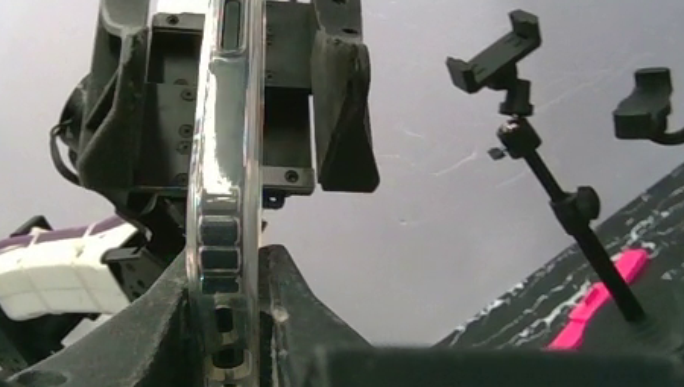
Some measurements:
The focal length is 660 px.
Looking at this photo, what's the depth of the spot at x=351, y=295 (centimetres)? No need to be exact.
about 85 centimetres
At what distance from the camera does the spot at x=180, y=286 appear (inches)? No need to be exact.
about 4 inches
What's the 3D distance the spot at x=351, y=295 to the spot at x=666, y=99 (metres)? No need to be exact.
about 0.45 metres
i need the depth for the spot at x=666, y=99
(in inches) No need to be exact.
about 21 inches
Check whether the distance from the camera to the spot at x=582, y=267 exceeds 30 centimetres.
yep
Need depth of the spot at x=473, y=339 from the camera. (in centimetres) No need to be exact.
about 77 centimetres
